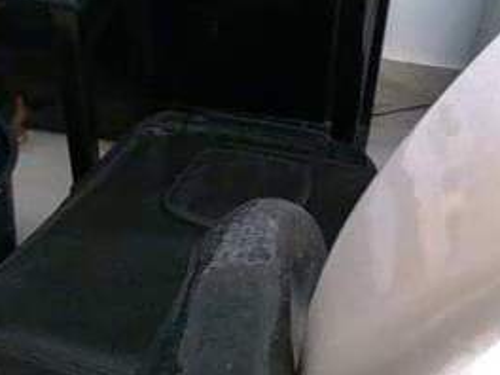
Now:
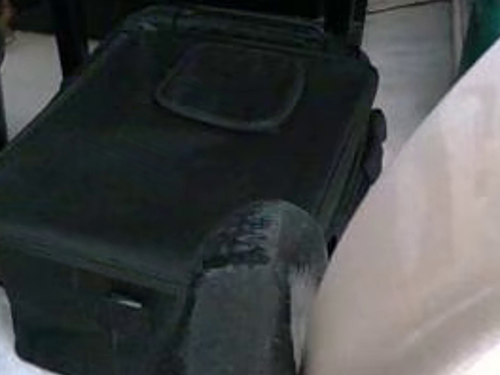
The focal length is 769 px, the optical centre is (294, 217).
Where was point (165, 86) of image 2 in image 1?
[174, 191]
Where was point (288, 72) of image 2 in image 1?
[295, 179]
